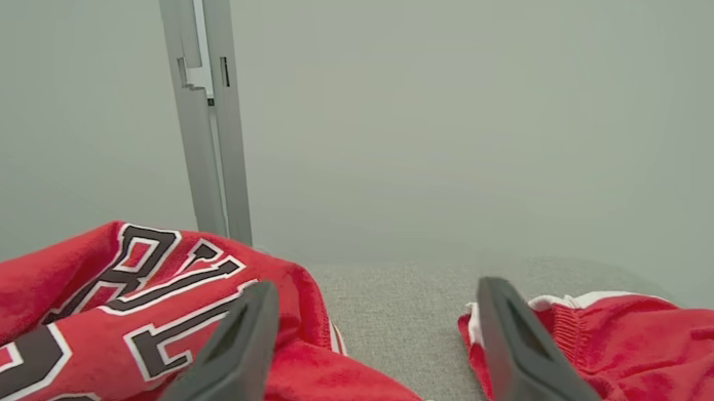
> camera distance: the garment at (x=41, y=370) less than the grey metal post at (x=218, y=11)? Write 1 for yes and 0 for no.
1
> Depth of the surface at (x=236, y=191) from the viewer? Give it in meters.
0.708
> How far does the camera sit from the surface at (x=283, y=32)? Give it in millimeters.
639
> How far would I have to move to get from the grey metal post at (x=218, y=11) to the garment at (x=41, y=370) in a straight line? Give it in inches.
20.9
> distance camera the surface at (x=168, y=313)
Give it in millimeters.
213
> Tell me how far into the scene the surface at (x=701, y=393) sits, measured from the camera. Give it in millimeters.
244
